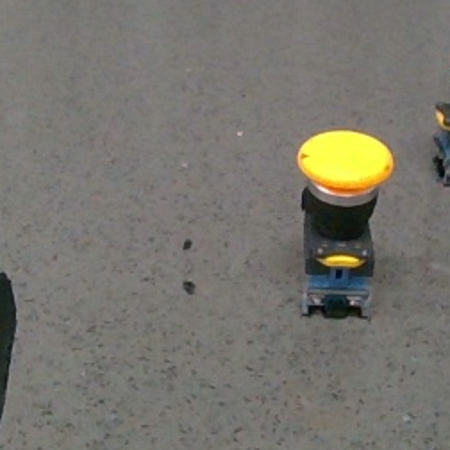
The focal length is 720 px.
Input: narrower than 19 mm, the yellow cap? (yes/no)
Output: No.
